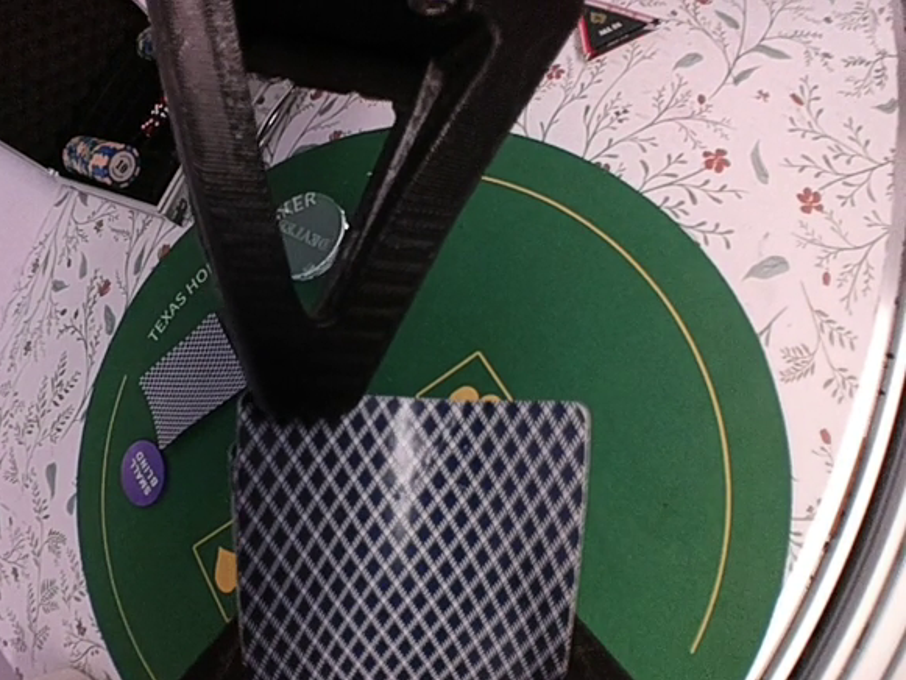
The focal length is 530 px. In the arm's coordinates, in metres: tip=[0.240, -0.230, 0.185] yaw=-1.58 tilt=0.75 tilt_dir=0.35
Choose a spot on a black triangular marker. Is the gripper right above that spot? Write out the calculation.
Black triangular marker: pixel (610, 27)
Spot straight below the gripper: (404, 632)
Offset right in the image ≈ 0.096 m
Offset up in the image ≈ 0.328 m
Image right, in the arm's axes = (cos(yaw), sin(yaw)) = (cos(-1.58), sin(-1.58)) = (-0.009, -1.000)
Image up, in the arm's axes = (-sin(yaw), cos(yaw)) = (1.000, -0.009)
Move = offset right * image right + offset up * image up = 0.096 * (-0.009, -1.000) + 0.328 * (1.000, -0.009) = (0.327, -0.099) m
Target = tip + move = (0.240, -0.230) + (0.327, -0.099) = (0.567, -0.329) m
Length of the move = sqrt(0.327^2 + (-0.099)^2) = 0.342 m
Lined up (within 0.02 m)? 0.342 >= 0.02, so no
